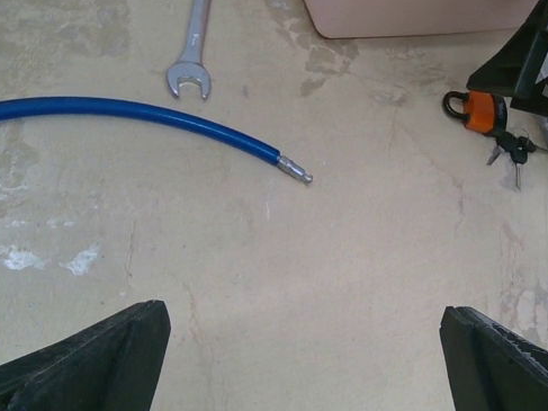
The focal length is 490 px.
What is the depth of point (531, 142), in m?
0.560
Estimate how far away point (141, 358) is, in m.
0.126
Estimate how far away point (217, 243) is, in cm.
36.9
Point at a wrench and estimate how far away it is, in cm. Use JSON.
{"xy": [187, 72], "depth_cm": 39.2}
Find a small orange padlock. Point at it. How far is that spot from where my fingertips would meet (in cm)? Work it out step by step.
Where the fingertips would meet: pixel (303, 314), depth ≈ 14.8 cm
Small orange padlock: pixel (482, 115), depth ≈ 51.0 cm
Forward = object depth − fingertip depth = 51.0 − 14.8 = 36.2 cm
Right of the fingertips ≈ 16.9 cm
Down from the fingertips ≈ -15.0 cm
Total distance = √(forward² + right² + down²) = √(36.2² + 16.9² + (-15.0)²) = 42.7 cm
